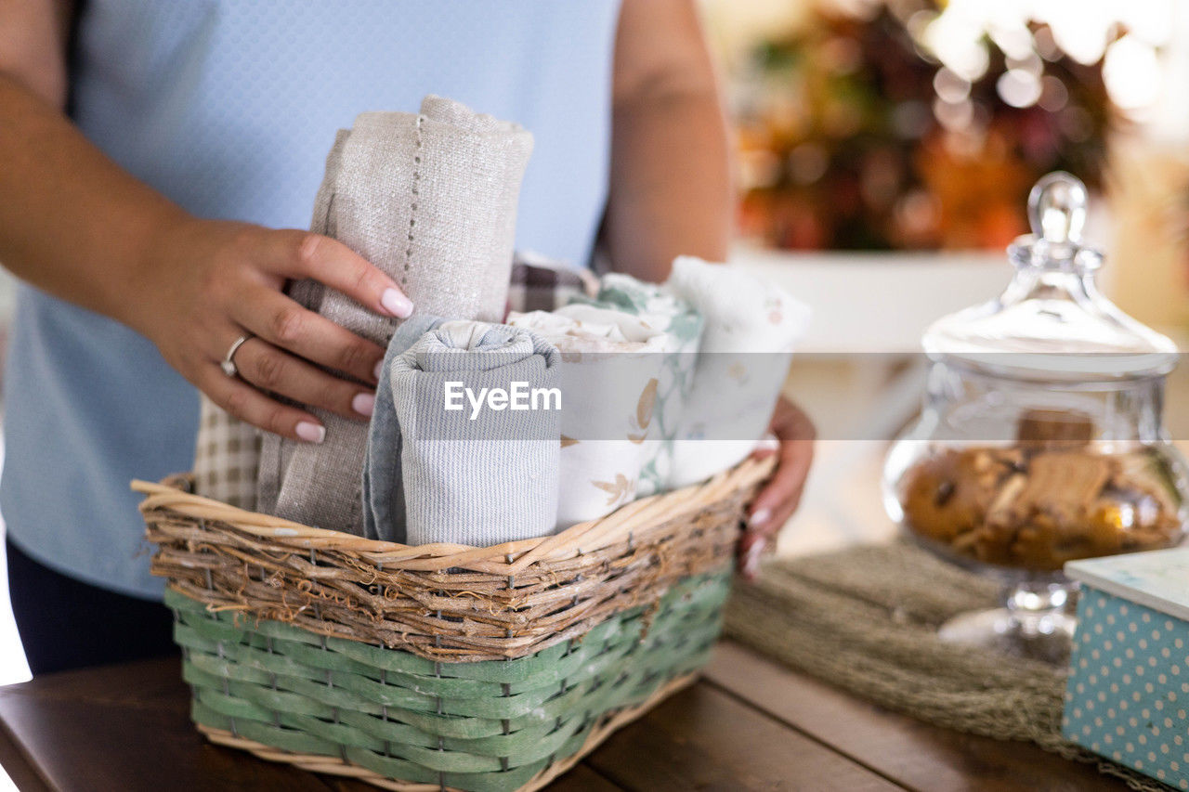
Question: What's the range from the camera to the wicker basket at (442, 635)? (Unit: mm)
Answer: 878 mm

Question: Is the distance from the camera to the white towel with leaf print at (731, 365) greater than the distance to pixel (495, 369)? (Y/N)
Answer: Y

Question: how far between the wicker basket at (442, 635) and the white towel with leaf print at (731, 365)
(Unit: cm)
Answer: 27.6 cm

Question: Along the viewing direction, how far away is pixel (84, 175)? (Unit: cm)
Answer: 100.5 cm

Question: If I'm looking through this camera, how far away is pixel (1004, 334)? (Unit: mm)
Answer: 1144 mm

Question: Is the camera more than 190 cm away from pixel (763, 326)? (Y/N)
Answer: N

